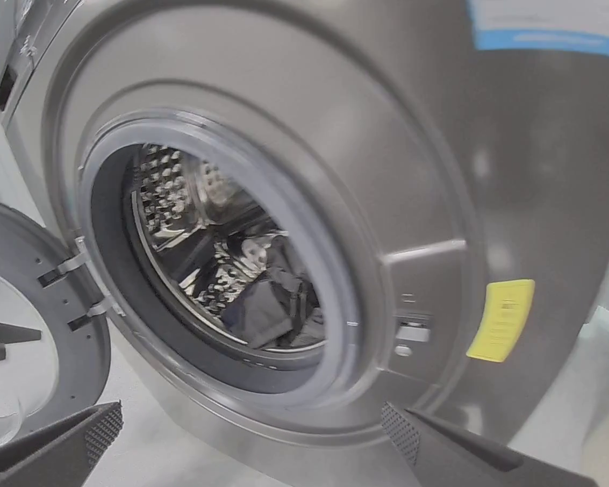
<question>What depth would a depth sensor at the camera report for the spot at (255, 187) (centimeters)? Use a full sentence.</question>
<answer>By my estimate, the spot at (255, 187) is 15.1 cm from the camera.</answer>
<question>At what distance from the camera does the spot at (91, 194) appear (centimeters)? Use a full sentence.</question>
<answer>The estimated depth of the spot at (91, 194) from the camera is 22.5 cm.</answer>
<question>closer one? the spot at (348, 377) / the spot at (502, 314)
Use a full sentence.</question>
<answer>Looking at the spot at (348, 377) and the spot at (502, 314), the camera sits closer to the spot at (502, 314).</answer>
<question>Tell me if the spot at (112, 96) is farther away than the spot at (374, 446). (yes/no)</question>
<answer>No.</answer>
<question>Quick one: depth of the spot at (471, 158) (centimeters)? Use a full sentence.</question>
<answer>From the viewpoint of this photo, the spot at (471, 158) is 10.4 cm away.</answer>
